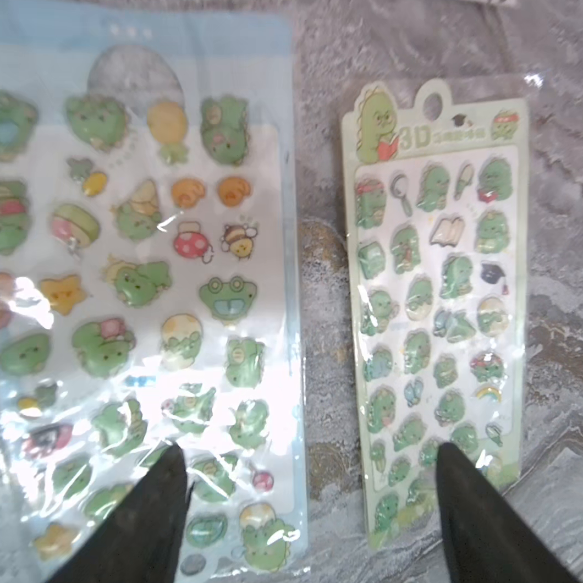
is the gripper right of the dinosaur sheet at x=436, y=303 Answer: no
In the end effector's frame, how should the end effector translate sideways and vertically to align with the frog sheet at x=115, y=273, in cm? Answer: 6.6 centimetres to the left, 2.9 centimetres up
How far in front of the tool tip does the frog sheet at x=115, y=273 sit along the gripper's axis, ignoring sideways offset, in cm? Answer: around 4.2 centimetres
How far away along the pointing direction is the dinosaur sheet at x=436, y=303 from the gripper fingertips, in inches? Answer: around 3.3 inches
